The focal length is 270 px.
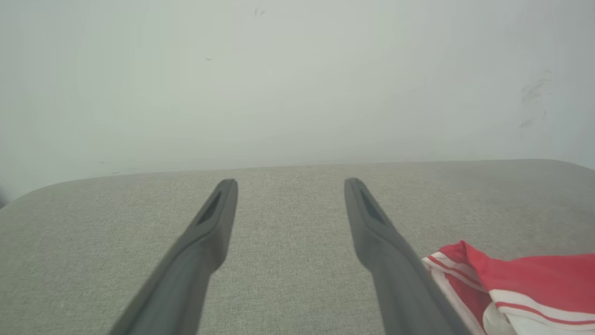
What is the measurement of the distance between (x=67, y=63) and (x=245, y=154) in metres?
0.402

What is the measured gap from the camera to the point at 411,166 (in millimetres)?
507

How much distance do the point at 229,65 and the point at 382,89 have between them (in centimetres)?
35.4

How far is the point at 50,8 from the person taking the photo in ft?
1.586

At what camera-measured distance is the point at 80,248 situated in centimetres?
28.9

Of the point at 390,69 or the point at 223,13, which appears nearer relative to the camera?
the point at 223,13

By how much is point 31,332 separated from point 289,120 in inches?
21.25

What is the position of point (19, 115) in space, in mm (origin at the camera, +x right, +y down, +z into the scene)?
(-599, -113, 564)

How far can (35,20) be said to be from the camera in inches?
19.20

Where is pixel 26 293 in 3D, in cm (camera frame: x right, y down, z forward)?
(-24.8, 11.6, 23.8)

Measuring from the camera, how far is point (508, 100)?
2.337 feet

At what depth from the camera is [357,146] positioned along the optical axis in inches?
27.57

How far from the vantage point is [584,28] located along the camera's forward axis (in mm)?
649

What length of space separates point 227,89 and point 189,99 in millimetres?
86

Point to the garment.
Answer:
(557, 287)

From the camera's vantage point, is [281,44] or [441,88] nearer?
[281,44]

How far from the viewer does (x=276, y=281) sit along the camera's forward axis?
25.6 cm

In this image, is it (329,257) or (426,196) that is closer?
(329,257)
